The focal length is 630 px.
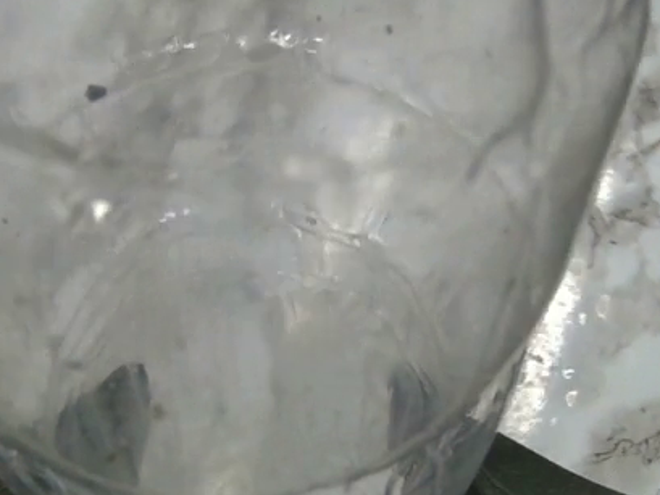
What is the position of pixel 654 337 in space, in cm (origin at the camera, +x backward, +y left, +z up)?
(-29.7, -15.0, -4.2)

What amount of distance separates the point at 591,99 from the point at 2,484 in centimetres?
33.9

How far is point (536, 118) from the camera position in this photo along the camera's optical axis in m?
0.34

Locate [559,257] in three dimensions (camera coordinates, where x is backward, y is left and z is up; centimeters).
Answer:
(-31.6, -11.2, -0.5)

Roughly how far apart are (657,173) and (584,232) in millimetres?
52

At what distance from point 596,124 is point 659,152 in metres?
0.03

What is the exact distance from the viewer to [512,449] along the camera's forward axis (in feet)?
0.32

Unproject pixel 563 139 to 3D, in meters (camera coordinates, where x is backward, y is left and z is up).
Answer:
(-0.339, -0.121, 0.055)

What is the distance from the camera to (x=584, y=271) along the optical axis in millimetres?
308

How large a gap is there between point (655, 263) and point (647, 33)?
0.13 m

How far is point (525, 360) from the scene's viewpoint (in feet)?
0.96

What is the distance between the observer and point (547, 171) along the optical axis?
0.33 meters

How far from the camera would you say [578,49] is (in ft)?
1.16

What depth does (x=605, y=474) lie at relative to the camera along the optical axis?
0.900 feet

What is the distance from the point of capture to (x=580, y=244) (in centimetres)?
31.2

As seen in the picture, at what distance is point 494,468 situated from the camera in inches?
3.39
